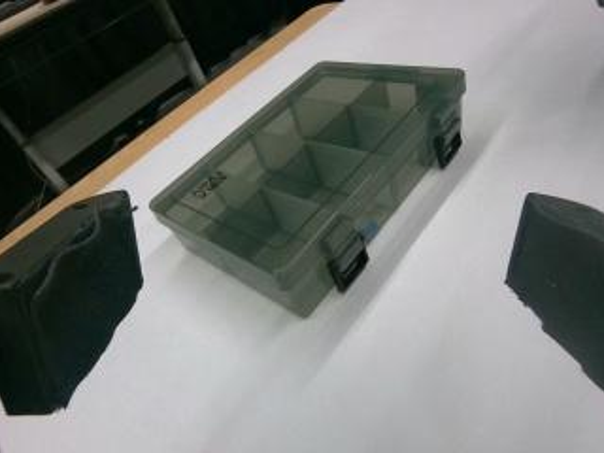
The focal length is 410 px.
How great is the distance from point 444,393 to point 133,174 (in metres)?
0.356

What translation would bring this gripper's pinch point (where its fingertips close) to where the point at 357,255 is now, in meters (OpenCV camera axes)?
(0.024, 0.010, 0.122)

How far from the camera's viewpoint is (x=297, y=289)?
0.707ft

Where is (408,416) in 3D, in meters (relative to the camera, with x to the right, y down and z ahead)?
(0.047, 0.084, 0.181)

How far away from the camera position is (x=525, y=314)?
19.8 cm

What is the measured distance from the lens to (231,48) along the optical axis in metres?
1.943

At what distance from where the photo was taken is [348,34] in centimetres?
51.0

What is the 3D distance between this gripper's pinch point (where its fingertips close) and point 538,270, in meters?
0.049

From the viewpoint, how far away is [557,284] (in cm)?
8.2

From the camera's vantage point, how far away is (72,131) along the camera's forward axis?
153.5 centimetres

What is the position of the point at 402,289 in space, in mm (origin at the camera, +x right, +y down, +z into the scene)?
(56, 35, 227)

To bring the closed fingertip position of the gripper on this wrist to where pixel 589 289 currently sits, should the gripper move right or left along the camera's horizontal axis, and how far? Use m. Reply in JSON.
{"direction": "right", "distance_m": 0.044}

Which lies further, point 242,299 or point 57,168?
point 57,168

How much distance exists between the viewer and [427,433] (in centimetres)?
17.4

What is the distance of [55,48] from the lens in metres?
1.532

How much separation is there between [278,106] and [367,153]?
4.67 inches

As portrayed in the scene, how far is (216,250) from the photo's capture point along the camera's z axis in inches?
9.32

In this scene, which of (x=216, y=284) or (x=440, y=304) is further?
(x=216, y=284)

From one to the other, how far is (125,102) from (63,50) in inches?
11.27

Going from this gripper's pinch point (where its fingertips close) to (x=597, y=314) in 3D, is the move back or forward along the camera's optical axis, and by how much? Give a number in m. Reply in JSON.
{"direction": "back", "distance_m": 0.040}

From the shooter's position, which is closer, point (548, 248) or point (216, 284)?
point (548, 248)

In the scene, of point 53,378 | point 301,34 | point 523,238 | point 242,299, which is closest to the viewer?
point 53,378

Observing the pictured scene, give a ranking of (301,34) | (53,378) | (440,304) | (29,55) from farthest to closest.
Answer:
(29,55) > (301,34) > (440,304) > (53,378)

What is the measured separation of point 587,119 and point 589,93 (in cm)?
3.3

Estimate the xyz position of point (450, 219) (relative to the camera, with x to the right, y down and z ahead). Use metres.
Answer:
(0.091, -0.004, 0.252)

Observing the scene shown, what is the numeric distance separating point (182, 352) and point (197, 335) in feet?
0.042

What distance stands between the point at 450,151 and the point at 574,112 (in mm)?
93
